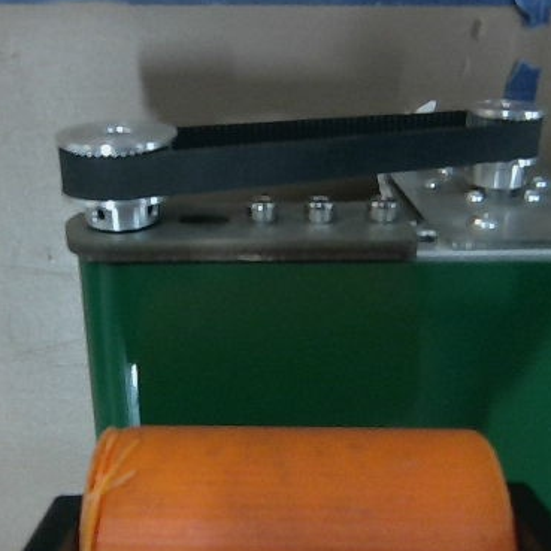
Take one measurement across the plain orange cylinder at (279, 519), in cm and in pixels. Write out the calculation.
Actual span ≈ 8.3 cm
Edges: (81, 519), (511, 519)
Apparent span = 511 − 81 = 430 px
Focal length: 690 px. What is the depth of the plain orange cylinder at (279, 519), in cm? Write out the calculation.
Distance = focal length × actual span / apparent span = 690 × 8.3 / 430 = 13.3 cm
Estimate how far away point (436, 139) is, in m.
0.171
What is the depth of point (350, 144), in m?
0.164
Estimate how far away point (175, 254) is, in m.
0.159
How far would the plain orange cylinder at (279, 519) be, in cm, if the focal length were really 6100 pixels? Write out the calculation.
Distance = focal length × actual span / apparent span = 6100 × 8.3 / 430 = 117.7 cm
